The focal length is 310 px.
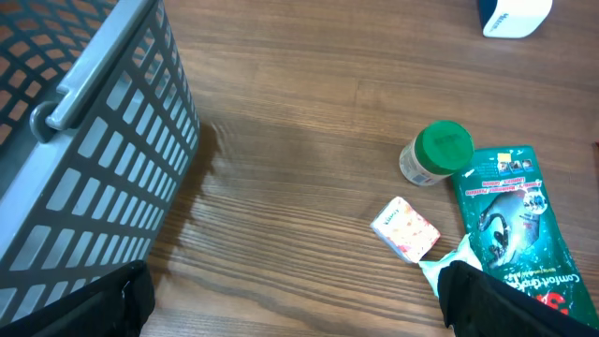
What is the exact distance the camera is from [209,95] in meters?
0.474

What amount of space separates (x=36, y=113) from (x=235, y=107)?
332 millimetres

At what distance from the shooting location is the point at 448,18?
1.766 ft

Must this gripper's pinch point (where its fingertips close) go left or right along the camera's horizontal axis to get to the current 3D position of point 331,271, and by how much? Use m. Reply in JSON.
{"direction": "right", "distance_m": 0.043}

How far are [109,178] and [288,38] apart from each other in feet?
1.269

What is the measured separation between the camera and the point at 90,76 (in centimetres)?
15.1

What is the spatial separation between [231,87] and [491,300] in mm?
463

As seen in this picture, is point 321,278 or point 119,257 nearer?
point 119,257

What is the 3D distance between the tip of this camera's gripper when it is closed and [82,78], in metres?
0.145

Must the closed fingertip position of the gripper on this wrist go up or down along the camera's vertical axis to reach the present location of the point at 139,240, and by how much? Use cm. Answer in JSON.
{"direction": "down", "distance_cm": 4.3}

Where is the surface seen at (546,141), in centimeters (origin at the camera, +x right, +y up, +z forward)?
(38.6, 4.3, 47.2)

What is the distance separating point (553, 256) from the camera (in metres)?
0.404

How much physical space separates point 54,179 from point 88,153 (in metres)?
0.041

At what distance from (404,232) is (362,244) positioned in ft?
0.192

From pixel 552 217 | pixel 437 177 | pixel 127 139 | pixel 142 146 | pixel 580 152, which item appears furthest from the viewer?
pixel 580 152

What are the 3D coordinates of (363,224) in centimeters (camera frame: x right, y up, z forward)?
(8.8, -7.7, 42.3)

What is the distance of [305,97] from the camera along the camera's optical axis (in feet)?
1.571

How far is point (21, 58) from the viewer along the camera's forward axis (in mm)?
381

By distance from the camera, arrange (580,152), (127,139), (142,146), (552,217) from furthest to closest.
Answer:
(580,152), (552,217), (142,146), (127,139)

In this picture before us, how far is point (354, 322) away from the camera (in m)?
0.386

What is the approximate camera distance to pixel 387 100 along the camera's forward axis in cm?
48.3

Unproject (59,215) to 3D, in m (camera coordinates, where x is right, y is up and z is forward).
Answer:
(-0.146, -0.028, 0.182)

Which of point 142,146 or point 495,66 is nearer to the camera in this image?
point 142,146

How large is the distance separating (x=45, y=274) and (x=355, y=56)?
1.568ft

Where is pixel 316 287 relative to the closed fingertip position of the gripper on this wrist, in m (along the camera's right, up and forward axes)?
(0.023, -0.122, 0.301)

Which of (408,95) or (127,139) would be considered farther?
(408,95)

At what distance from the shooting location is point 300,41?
0.511 m
